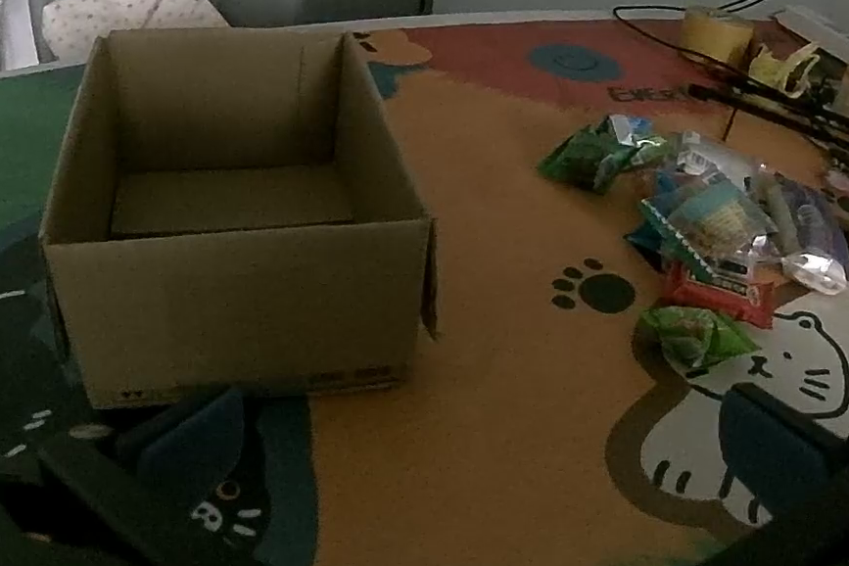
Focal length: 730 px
From the lens, the brown cardboard box @ (222, 269) is about 0.263 meters away.
Width-wise, the green packet @ (695, 340) comes in at 0.034 meters.
The green packet @ (695, 340) appears at a camera distance of 0.372 meters.
